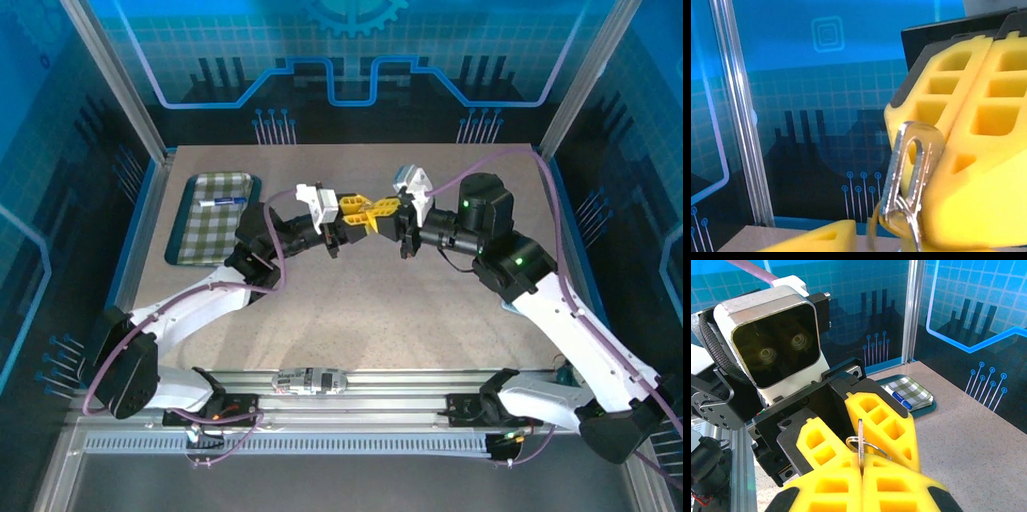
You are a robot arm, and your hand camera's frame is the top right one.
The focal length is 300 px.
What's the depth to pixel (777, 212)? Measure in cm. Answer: It's roughly 85.9 cm from the lens.
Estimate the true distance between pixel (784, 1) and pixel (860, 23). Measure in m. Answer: Looks like 0.188 m.
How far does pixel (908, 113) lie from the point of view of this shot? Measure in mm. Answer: 86 mm.
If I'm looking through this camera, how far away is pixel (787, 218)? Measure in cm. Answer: Looks like 84.8 cm.
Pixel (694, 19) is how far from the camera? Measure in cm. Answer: I'd say 66.7 cm.
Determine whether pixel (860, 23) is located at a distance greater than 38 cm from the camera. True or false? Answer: true
